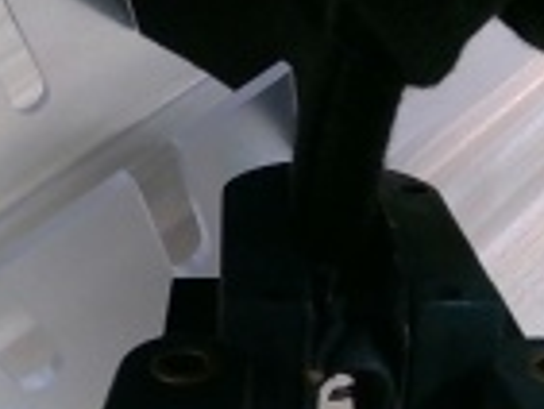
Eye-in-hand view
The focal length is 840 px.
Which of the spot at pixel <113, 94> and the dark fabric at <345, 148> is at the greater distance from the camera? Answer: Probably the spot at pixel <113, 94>.
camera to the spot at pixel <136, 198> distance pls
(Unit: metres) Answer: That's 0.150 m.
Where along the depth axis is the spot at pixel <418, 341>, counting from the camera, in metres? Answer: Roughly 0.079 m.
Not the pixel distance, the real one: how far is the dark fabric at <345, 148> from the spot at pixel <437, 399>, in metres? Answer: About 0.026 m, straight-line.
